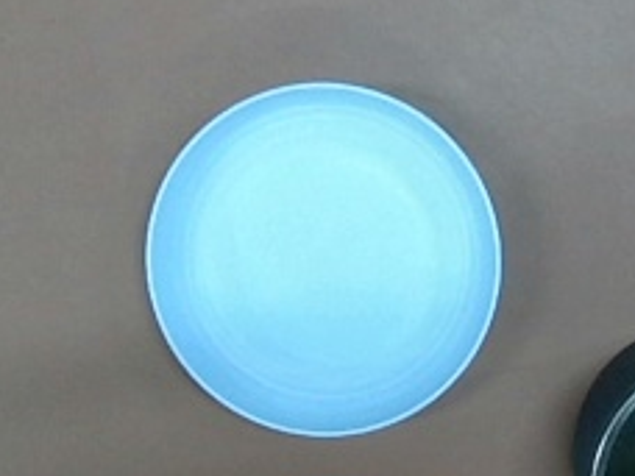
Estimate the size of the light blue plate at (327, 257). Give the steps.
Physical span ~ 20.1 cm
Edge pixels: (146, 261), (502, 261)
Apparent span = 502 - 146 = 356 px
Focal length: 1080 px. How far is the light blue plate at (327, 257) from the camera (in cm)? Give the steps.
Depth = focal length * physical span / apparent span = 1080 * 20.1 / 356 = 61.0 cm
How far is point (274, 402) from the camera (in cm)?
62.8
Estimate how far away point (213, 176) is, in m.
0.611
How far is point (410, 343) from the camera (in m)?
0.634
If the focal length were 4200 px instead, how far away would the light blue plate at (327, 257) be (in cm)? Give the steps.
Depth = focal length * physical span / apparent span = 4200 * 20.1 / 356 = 237.1 cm
